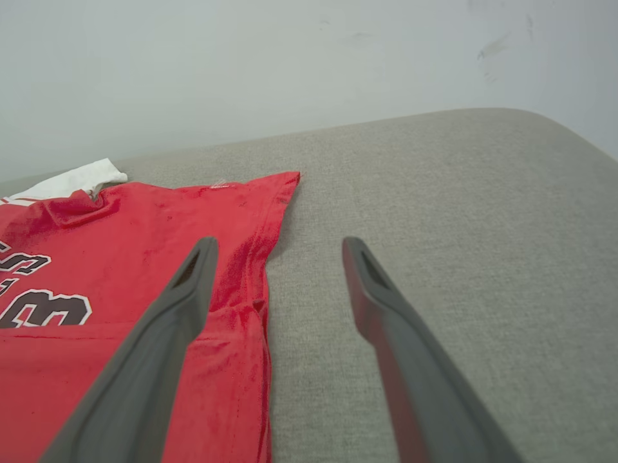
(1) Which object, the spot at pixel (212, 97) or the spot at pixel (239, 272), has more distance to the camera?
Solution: The spot at pixel (212, 97) is more distant.
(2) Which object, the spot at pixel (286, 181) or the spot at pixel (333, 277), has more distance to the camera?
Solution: The spot at pixel (286, 181) is more distant.
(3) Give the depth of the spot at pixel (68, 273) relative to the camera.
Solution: 9 in from the camera.
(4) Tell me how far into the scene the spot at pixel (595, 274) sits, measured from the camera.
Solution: 8 in, roughly.
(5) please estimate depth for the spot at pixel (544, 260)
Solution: About 9 in from the camera.
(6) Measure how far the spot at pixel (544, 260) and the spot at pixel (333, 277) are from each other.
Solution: Around 5 in, point to point.
